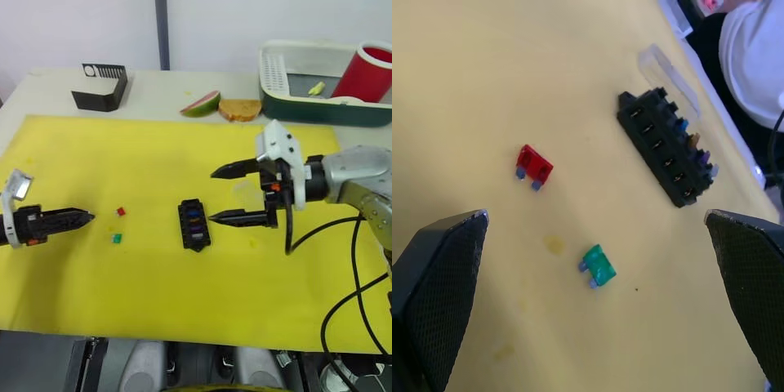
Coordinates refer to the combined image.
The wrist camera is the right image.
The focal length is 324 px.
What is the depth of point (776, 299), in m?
0.07
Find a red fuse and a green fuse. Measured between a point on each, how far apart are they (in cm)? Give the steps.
Red fuse: at (535, 166), depth ~ 14.9 cm
Green fuse: at (598, 264), depth ~ 15.1 cm
Offset in the image plane ~ 5.4 cm
Depth offset = 15.1 - 14.9 = 0.2 cm
Total distance = sqrt(offset in the image plane**2 + depth offset**2) = sqrt(5.4**2 + 0.2**2) = 5.4 cm
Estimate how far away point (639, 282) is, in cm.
17.3
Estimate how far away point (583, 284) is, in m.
0.14
